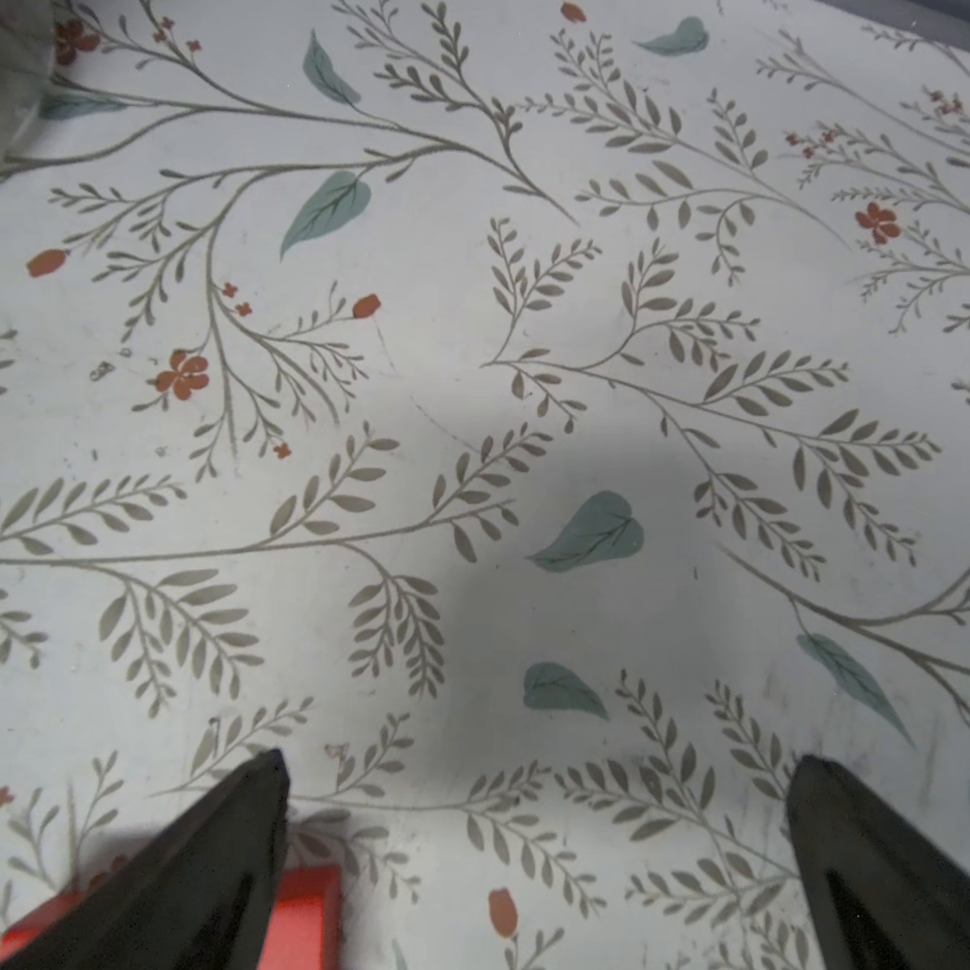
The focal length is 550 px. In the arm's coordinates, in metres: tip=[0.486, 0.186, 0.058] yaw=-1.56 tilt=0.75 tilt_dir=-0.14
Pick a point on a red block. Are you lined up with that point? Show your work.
Red block: pixel (297, 915)
Where the gripper would land, going straight down: (526, 743)
Gap right in the image ≈ -0.047 m
Gap up in the image ≈ -0.028 m
Image right, in the arm's axes = (cos(yaw), sin(yaw)) = (cos(-1.56), sin(-1.56)) = (0.011, -1.000)
Image up, in the arm's axes = (-sin(yaw), cos(yaw)) = (1.000, 0.011)
Move = gap right × image right + gap up × image up = -0.047 × (0.011, -1.000) + (-0.028) × (1.000, 0.011) = (-0.029, 0.047) m
Goal = tip + move = (0.486, 0.186) + (-0.029, 0.047) = (0.457, 0.233) m
Distance to move = √((-0.029)² + 0.047²) = 0.055 m
Lined up (within 0.02 m)? 0.055 ≥ 0.02, so no
